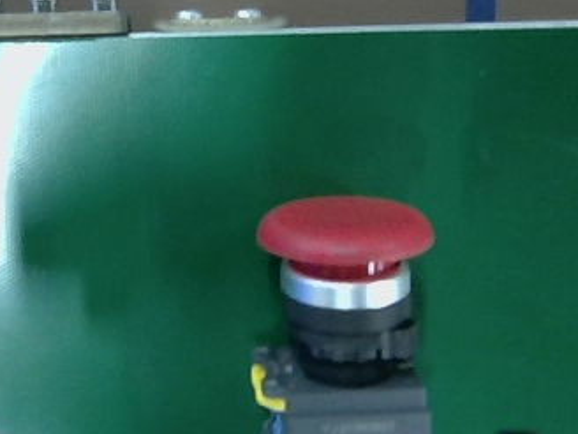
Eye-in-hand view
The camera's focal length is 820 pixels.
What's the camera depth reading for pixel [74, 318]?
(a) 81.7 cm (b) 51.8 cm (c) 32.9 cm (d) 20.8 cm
d
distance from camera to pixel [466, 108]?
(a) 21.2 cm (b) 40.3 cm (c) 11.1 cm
a
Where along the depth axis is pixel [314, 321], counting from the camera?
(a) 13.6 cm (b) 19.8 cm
b
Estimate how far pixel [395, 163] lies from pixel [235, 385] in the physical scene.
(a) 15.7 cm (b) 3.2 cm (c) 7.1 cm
c
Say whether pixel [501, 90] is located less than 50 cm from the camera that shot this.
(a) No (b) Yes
b
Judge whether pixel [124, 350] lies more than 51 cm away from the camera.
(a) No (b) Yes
a
